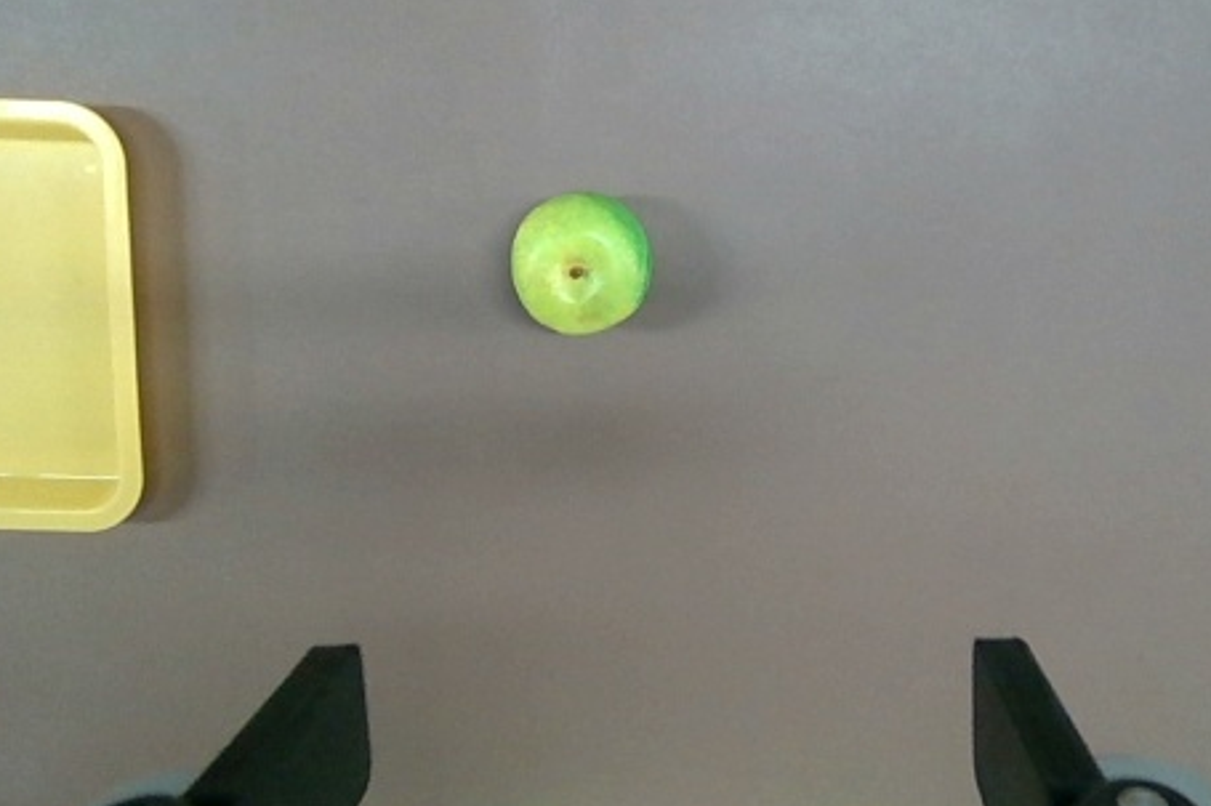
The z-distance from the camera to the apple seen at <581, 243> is fifty-seven centimetres.
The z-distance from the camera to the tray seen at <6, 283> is sixty-four centimetres.
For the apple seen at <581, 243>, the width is eight centimetres.
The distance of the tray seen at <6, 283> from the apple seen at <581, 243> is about thirty-eight centimetres.
